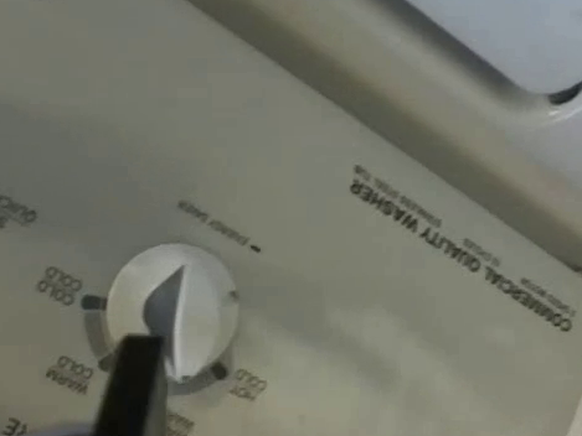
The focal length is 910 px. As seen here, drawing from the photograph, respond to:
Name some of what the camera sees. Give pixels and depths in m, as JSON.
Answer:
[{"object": "knob", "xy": [174, 311], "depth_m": 0.250}]

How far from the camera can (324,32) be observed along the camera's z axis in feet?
1.00

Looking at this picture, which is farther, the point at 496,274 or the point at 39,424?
the point at 496,274

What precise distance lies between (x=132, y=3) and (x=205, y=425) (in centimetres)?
12.7

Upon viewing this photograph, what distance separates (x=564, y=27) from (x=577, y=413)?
136mm

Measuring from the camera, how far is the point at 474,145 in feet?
1.09

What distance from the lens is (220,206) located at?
0.893 feet

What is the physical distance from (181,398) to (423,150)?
12.9cm

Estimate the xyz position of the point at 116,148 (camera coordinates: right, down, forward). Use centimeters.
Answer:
(-5.0, -2.0, 25.9)

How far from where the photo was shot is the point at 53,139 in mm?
251

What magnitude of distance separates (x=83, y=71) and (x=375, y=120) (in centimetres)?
11.1

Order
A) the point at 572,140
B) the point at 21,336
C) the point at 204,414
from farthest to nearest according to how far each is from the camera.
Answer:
the point at 572,140, the point at 204,414, the point at 21,336

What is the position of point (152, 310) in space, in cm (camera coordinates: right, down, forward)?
(-3.9, 2.6, 25.3)

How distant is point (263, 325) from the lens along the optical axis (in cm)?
27.8

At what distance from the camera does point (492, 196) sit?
345mm

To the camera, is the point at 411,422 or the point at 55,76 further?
the point at 411,422

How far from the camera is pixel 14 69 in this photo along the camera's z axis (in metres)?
0.25

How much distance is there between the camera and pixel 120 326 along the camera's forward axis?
0.26 metres
